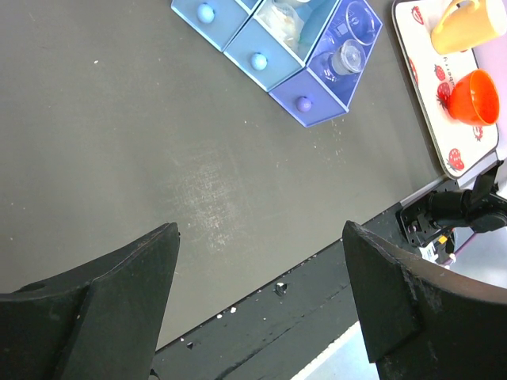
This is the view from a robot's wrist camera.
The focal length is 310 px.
Would moving the gripper 23 in in its pointing direction leave it still before the round knob at pixel [204, 11]?
Answer: No
side-to-side offset of the round knob at pixel [204, 11] from fingertips
In inches, please. Just the number. Use signs: + is left.
Answer: 2.3
